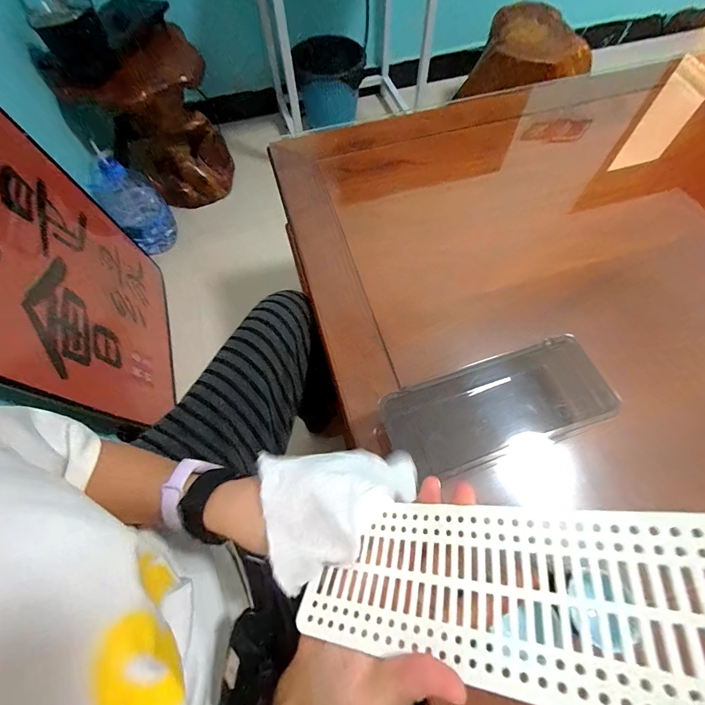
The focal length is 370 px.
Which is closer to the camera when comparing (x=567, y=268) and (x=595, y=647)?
(x=595, y=647)

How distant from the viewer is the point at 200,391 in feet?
1.684

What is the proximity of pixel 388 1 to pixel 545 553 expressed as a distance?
1.794 m

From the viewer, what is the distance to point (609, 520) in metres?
0.193

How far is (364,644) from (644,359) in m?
0.539

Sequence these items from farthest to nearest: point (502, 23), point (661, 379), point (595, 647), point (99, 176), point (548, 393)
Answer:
point (502, 23), point (99, 176), point (661, 379), point (548, 393), point (595, 647)

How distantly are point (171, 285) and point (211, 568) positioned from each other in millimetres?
1084

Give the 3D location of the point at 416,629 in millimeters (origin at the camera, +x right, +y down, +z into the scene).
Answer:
(37, 160, 213)

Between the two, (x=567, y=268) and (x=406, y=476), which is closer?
(x=406, y=476)

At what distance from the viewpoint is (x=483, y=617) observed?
200 millimetres

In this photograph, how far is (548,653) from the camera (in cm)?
17.8

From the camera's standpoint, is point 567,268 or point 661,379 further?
point 567,268

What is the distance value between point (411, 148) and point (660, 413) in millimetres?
617

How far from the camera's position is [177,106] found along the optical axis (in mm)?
1063

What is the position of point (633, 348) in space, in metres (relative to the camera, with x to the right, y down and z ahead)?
(0.406, -0.006, 0.534)

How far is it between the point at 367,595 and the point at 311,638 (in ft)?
0.145

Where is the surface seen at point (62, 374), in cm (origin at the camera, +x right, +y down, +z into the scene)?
(-57.2, 4.3, 72.7)

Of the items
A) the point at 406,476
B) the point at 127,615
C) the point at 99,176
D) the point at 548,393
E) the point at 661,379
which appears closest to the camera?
the point at 127,615

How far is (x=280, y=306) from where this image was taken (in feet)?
1.891

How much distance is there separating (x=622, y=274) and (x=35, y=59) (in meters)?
1.575

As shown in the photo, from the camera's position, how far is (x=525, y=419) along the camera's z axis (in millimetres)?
442

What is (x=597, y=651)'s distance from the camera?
0.171m

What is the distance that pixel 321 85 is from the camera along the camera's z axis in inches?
52.07
